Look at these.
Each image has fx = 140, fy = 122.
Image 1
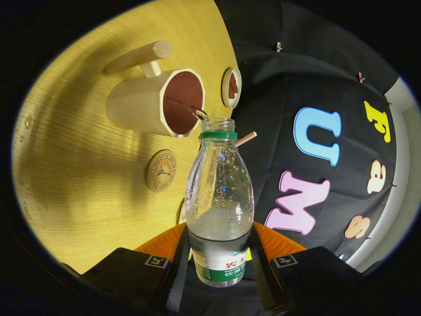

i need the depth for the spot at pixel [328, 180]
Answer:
521mm.
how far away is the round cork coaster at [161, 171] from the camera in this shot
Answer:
278mm.
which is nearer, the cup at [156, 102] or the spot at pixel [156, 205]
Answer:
The cup at [156, 102].
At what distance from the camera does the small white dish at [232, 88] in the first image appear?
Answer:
531mm.
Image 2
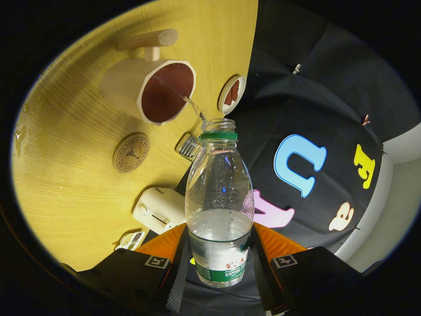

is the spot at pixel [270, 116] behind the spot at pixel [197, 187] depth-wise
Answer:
Yes.
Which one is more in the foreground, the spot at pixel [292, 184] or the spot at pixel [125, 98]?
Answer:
The spot at pixel [125, 98].
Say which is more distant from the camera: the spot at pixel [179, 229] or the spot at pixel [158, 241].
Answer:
The spot at pixel [179, 229].
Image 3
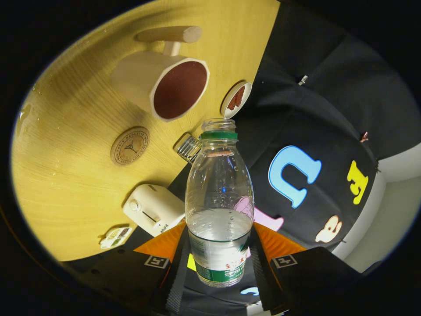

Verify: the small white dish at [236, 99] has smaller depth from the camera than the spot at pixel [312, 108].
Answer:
Yes.
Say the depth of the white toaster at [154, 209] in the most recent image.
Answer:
313mm.
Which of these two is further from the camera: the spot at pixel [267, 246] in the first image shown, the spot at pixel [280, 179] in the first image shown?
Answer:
The spot at pixel [280, 179] in the first image shown.
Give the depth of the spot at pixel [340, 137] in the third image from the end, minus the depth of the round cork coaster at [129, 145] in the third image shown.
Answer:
258mm.
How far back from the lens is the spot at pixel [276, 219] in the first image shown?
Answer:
584mm.
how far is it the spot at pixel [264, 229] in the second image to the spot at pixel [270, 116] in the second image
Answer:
742mm.
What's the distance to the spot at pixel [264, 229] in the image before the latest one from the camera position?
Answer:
109mm.
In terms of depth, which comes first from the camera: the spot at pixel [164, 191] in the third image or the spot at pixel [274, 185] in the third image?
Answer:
The spot at pixel [164, 191] in the third image.
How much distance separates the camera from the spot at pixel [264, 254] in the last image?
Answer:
71mm.
